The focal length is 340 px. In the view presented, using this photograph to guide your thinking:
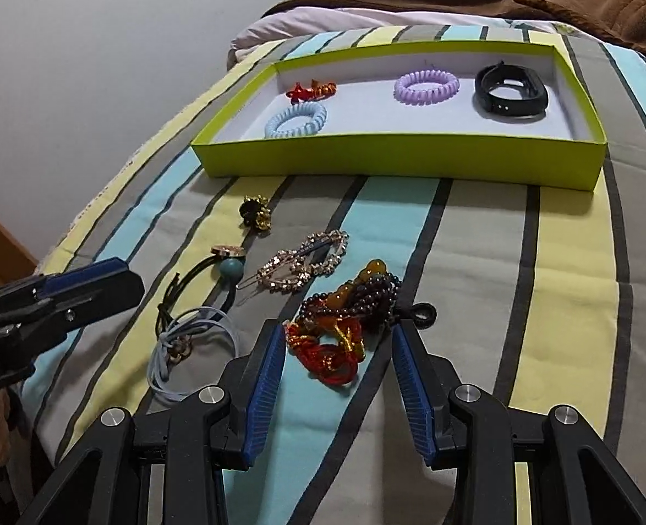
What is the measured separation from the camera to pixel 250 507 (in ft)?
0.36

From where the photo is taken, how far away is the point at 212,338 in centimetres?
16.5

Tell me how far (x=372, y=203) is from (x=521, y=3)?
0.61 metres

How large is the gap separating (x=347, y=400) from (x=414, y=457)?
0.117ft

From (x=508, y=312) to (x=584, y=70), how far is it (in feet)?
0.92

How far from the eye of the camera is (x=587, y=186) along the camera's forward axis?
14.3 centimetres

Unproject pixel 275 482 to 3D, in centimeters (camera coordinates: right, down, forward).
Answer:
(-1.9, 8.8, 11.3)

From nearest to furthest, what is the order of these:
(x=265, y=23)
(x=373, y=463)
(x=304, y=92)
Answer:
1. (x=373, y=463)
2. (x=304, y=92)
3. (x=265, y=23)

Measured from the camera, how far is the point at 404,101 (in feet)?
0.78

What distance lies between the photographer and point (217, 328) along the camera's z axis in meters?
0.17

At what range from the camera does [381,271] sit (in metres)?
0.14

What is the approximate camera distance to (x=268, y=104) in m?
0.31

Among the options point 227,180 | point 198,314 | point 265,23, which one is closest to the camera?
point 198,314

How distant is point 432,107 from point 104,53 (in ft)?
4.21

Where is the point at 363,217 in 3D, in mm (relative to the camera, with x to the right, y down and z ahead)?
(22, -25, 184)

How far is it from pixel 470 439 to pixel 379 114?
0.23 m

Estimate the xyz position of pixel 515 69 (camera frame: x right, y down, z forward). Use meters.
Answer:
(0.155, -0.154, 0.207)

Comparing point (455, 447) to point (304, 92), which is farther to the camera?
point (304, 92)

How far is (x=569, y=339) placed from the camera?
110 millimetres

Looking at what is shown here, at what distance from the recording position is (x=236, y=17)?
3.901 ft

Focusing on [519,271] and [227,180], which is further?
[227,180]

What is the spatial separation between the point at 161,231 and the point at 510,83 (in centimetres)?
30.7
